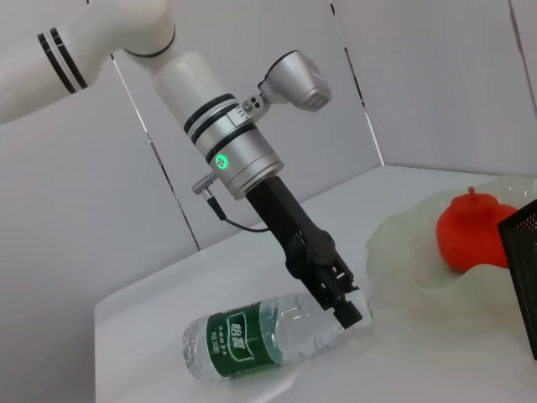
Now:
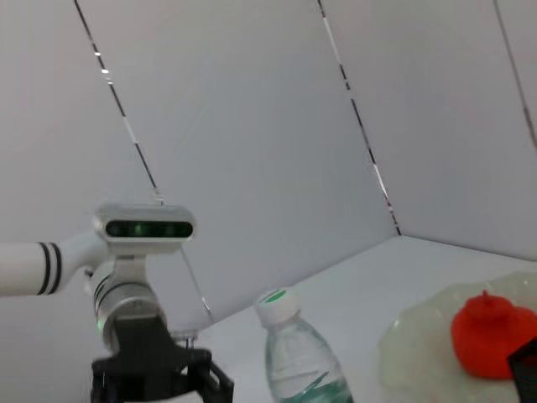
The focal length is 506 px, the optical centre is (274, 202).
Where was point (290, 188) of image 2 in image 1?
[276, 116]
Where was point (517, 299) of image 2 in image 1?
[500, 202]
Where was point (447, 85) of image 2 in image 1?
[437, 0]
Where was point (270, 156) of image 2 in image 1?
[256, 82]
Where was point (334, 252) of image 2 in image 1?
[319, 181]
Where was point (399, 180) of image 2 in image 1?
[385, 108]
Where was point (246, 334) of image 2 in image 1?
[233, 256]
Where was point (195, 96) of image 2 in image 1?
[178, 17]
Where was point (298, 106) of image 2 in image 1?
[284, 30]
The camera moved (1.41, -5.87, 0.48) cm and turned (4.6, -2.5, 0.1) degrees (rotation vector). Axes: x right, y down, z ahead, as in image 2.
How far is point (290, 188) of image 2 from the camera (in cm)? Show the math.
Same point in image 1: (276, 116)
Lens distortion: small
Without the rotation = (276, 116) rotated by (-4.6, 2.5, -0.1) degrees = (298, 157)
Parallax in y = 157 - 188 = -31 px
Pixels from centre = 157 - 202 = -45 px
Depth = (focal length * move down - pixels from centre * move ahead) / parallax = (506 * (-5.87) - (-45) * 0.48) / (-31) = (-2970.22 - (-21.6)) / (-31) = -2948.62 / (-31) = 95.1 cm
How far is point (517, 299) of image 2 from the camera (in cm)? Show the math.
Same point in image 1: (500, 202)
Lens distortion: small
Without the rotation = (500, 202) rotated by (-4.6, 2.5, -0.1) degrees = (528, 243)
Parallax in y = 243 - 299 = -56 px
Pixels from centre = 243 - 202 = 41 px
Depth = (focal length * move down - pixels from centre * move ahead) / parallax = (506 * (-5.87) - 41 * 0.48) / (-56) = (-2970.22 - 19.68) / (-56) = -2989.9 / (-56) = 53.4 cm
